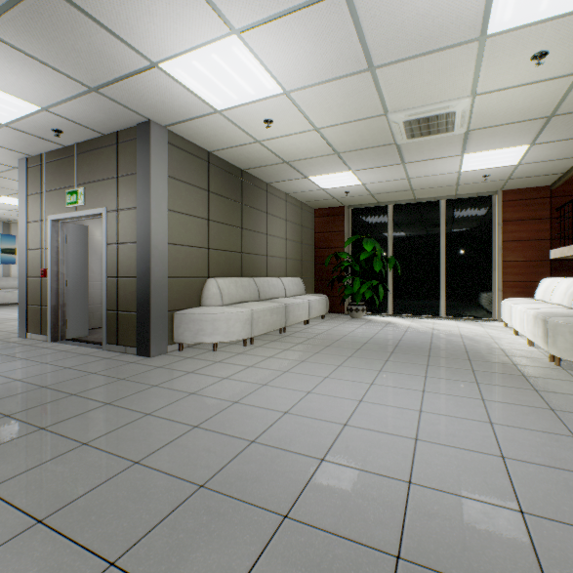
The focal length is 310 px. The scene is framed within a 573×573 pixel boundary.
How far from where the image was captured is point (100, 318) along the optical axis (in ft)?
23.2

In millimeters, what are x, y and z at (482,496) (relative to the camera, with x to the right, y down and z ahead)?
(1001, 1065, 1596)

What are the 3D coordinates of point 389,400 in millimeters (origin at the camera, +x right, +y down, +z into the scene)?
(939, 1026, 2829)

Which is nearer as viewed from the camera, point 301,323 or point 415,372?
point 415,372

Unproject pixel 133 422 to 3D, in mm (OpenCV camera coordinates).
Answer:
(-1174, 1038, 2470)

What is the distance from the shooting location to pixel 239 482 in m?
1.74

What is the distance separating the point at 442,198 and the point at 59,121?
832cm

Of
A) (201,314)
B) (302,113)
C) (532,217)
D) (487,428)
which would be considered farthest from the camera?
(532,217)

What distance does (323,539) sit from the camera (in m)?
1.36

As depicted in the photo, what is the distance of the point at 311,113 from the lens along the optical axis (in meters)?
4.08

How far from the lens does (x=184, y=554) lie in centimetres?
130

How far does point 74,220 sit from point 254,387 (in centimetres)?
443

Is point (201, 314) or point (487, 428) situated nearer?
point (487, 428)

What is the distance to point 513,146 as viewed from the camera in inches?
200

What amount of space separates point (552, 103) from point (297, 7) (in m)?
3.50

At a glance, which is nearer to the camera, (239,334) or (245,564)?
(245,564)

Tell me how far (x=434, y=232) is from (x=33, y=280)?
9182 mm

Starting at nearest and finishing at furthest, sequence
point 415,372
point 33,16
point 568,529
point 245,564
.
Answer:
point 245,564 → point 568,529 → point 33,16 → point 415,372

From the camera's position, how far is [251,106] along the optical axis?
3.94m

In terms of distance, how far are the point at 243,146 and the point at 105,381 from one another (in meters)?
3.96

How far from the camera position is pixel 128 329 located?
4.64m

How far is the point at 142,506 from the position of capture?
158cm

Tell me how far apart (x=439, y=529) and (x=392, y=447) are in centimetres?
66
